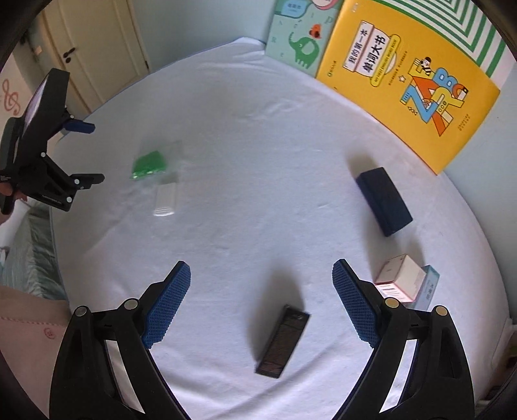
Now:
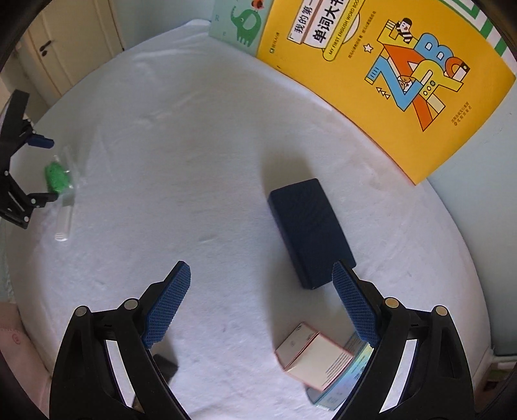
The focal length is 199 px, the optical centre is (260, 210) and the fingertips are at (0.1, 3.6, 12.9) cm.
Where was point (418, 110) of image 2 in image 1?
[435, 122]
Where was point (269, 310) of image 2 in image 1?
[367, 252]
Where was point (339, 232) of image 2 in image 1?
[402, 201]
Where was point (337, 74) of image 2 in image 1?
[381, 96]
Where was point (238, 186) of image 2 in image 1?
[335, 171]
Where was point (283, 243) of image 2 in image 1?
[370, 207]
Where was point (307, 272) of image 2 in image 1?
[390, 225]
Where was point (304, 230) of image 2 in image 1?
[385, 198]
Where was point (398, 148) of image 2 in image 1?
[424, 149]
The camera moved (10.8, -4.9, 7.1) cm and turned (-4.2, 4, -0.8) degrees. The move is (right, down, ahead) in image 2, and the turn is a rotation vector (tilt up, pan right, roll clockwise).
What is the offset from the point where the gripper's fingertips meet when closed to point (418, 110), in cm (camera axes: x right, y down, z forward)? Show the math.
Match in image 1: (435, 122)
Lens distortion: too large to triangulate
Depth by eye ≈ 15.8 cm
Right of the camera ≈ 18.8 cm
Down from the camera ≈ -12.0 cm
From the fingertips = (right, down, depth) - fingertips = (18.8, -12.0, 15.8) - (0.1, 3.6, 12.9) = (18.7, -15.6, 2.9) cm
Between the fingers? no
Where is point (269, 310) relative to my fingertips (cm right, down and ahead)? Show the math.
Match in image 1: (367, 252)
Lens distortion: too large to triangulate
Depth by eye ≈ 15.6 cm
Right of the camera ≈ 0.7 cm
Down from the camera ≈ 8.6 cm
From the fingertips = (right, down, depth) - fingertips = (0.7, 8.6, 15.6) - (0.1, 3.6, 12.9) = (0.6, 5.0, 2.7) cm
Between the fingers? no
